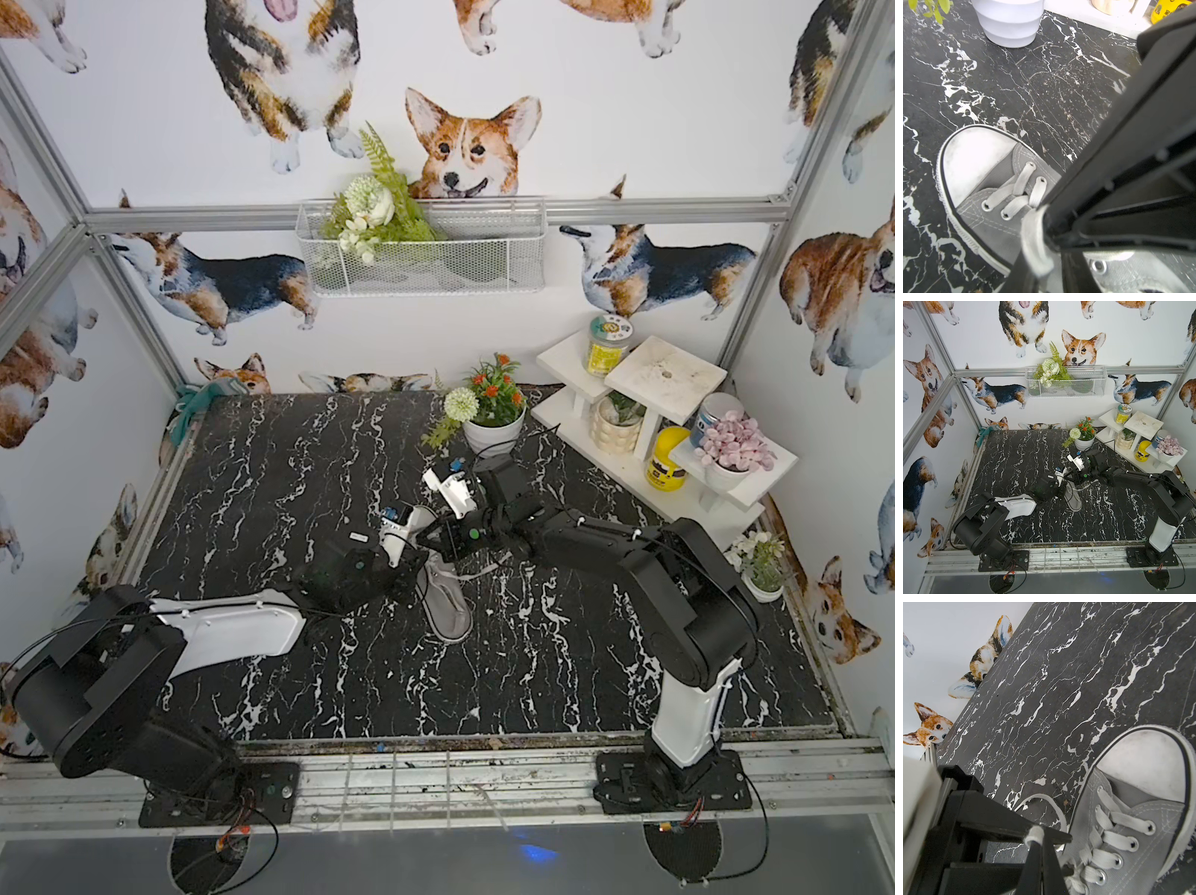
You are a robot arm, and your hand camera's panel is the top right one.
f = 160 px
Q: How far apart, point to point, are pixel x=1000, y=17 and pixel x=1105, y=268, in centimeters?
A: Roughly 28.7 cm in a straight line.
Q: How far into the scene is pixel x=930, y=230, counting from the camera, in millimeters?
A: Depth: 145 mm.
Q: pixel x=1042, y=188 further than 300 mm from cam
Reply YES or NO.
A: NO
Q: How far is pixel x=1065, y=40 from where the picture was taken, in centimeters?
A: Pixel x=1065, y=40 sits about 30.5 cm away.
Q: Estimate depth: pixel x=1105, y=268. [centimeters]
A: Roughly 10.3 cm from the viewpoint.
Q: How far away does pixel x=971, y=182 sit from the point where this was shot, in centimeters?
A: Around 13.1 cm.
